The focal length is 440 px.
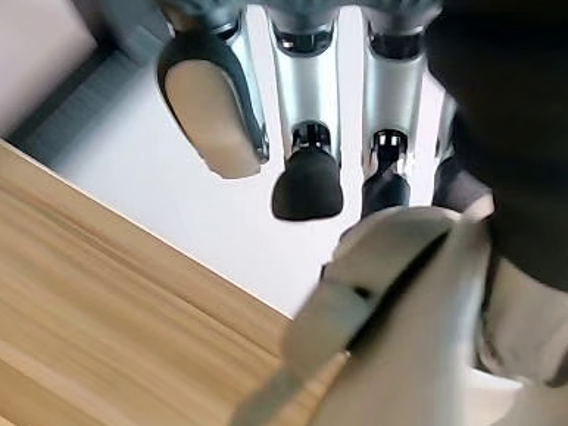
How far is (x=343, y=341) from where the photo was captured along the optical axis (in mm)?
74

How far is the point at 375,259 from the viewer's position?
0.076 m

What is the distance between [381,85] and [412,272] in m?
0.069

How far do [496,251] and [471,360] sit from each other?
0.058 ft

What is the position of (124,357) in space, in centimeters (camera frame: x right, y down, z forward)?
(-4.5, 4.1, 12.9)

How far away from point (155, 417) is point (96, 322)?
3.2 cm

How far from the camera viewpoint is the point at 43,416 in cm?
12.1

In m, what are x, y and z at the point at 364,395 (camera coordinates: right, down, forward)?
(0.013, 0.029, 0.067)

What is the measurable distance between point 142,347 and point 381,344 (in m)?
0.085

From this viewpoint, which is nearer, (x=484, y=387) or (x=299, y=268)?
(x=484, y=387)

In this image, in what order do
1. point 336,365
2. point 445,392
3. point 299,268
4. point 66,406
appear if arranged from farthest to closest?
point 299,268
point 66,406
point 336,365
point 445,392

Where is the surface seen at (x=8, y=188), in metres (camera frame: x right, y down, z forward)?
(-0.084, -0.007, 0.146)

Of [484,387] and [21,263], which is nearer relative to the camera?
[484,387]

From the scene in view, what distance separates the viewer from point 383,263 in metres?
0.075

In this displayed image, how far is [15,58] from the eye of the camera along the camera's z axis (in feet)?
0.622

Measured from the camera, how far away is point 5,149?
0.501ft

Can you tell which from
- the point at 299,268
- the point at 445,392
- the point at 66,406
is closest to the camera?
the point at 445,392

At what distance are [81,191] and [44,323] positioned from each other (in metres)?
0.043

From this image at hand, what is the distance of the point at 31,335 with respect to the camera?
13.0cm

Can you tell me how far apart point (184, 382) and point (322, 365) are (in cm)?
6.3

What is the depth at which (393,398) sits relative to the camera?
0.062m

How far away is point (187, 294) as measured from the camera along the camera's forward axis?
0.138 metres

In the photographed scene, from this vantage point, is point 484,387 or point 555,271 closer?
point 555,271
